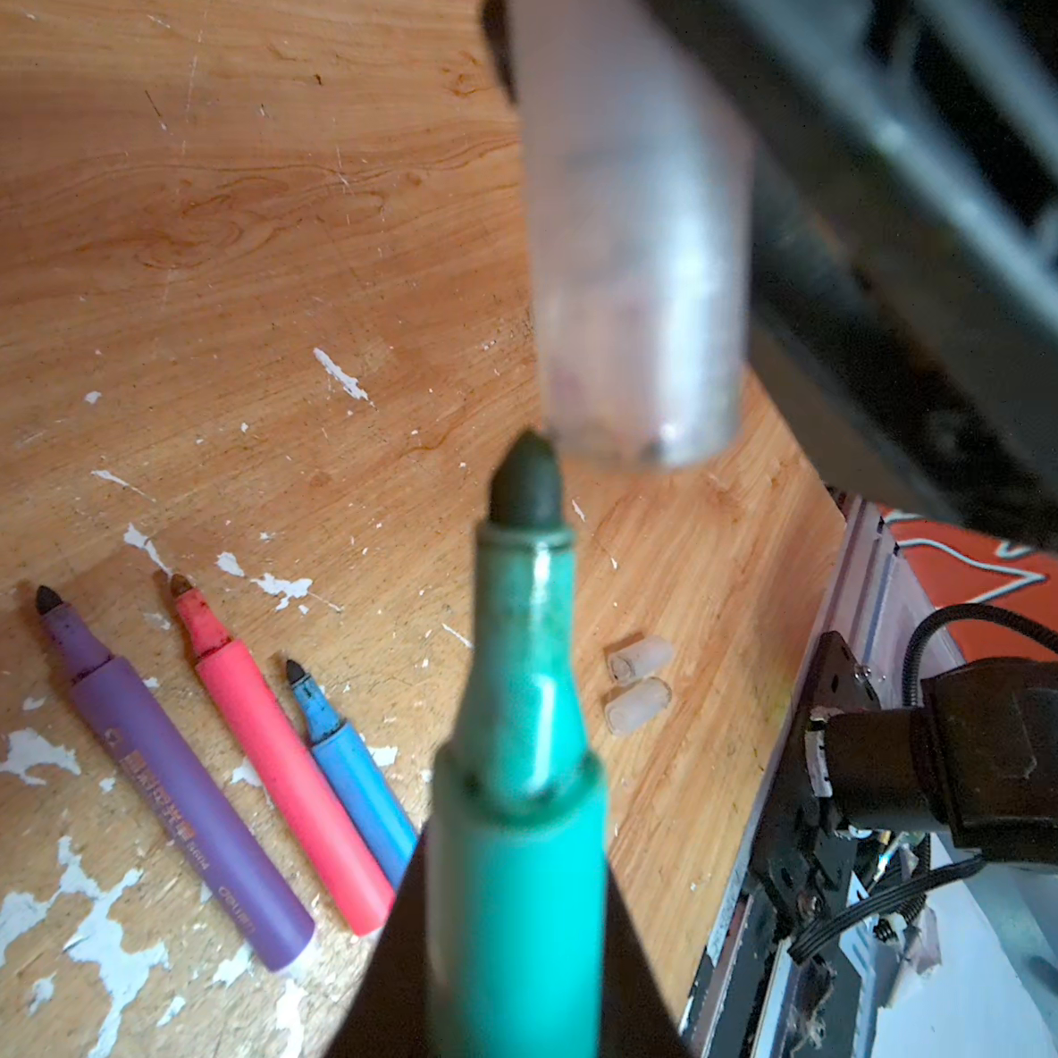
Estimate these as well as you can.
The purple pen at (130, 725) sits 16 cm from the camera.
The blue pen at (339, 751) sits 19 cm from the camera.
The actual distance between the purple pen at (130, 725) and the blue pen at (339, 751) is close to 6 cm.
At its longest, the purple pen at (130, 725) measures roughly 12 cm.
